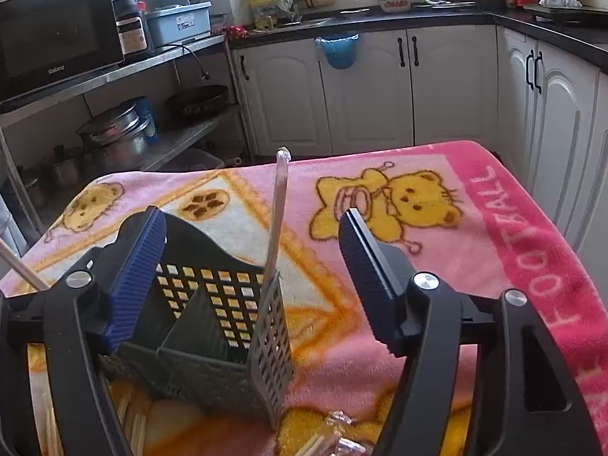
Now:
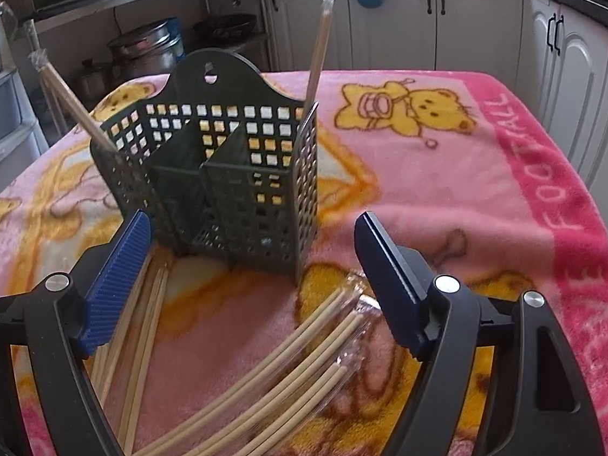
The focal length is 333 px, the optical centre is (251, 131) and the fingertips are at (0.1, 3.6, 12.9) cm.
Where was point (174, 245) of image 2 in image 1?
[148, 390]
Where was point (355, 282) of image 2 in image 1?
[334, 425]
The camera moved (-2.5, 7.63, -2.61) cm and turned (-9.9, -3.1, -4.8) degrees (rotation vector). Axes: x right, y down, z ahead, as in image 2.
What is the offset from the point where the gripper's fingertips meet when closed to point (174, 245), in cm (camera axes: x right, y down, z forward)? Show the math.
Match in image 1: (148, 390)
Lens distortion: too large to triangulate
Depth ≈ 27.9 cm
Right of the camera ≈ -6.9 cm
Down from the camera ≈ 10.1 cm
From the fingertips = (right, down, depth) − fingertips = (-6.9, 10.1, 27.9) − (0.1, 3.6, 12.9) = (-7.0, 6.5, 15.0) cm
If I closed now, would that point be between the fingertips? no
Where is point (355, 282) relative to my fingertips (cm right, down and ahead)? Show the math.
Match in image 1: (334, 425)
Lens distortion: too large to triangulate
Depth ≈ 22.9 cm
Right of the camera ≈ 8.0 cm
Down from the camera ≈ 11.6 cm
From the fingertips = (right, down, depth) − fingertips = (8.0, 11.6, 22.9) − (0.1, 3.6, 12.9) = (7.9, 8.0, 10.0) cm
If I closed now, would that point be between the fingertips? no
